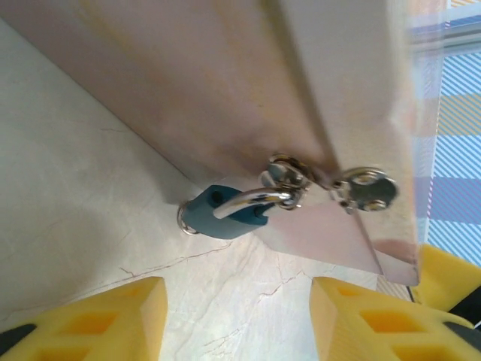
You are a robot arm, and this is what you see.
The horizontal offset in the image from the tool tip to the metal clasp at (285, 177) is 0.5 inches to the right.
The horizontal offset in the image from the tool tip to the pink tin at (225, 75) is 0.1 inches to the left.
The horizontal offset in the image from the tool tip to the padlock at (222, 213) is 0.2 inches to the left.
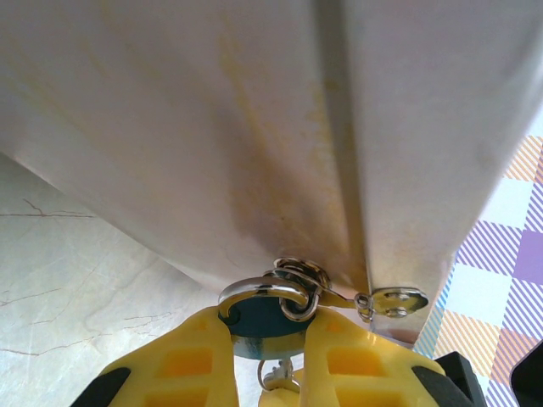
The horizontal offset in the image from the tool tip to the shackle at (247, 289) is 0.2 inches to the left.
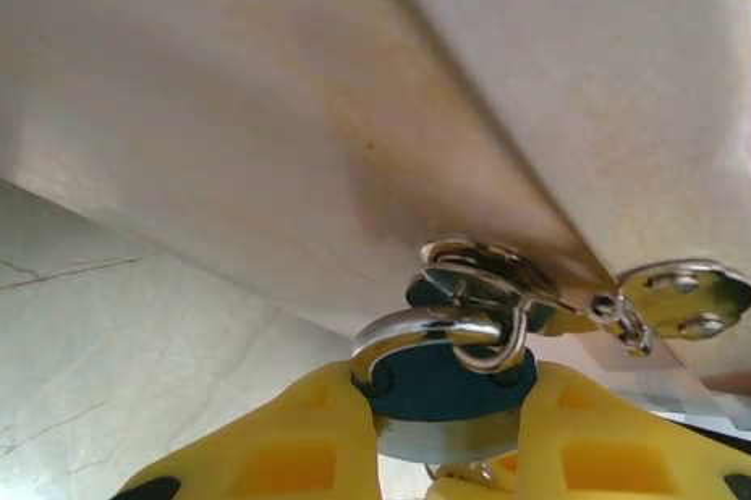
The horizontal offset in the image from the tool tip to the pink tin at (421, 21) is 0.1 inches to the left.
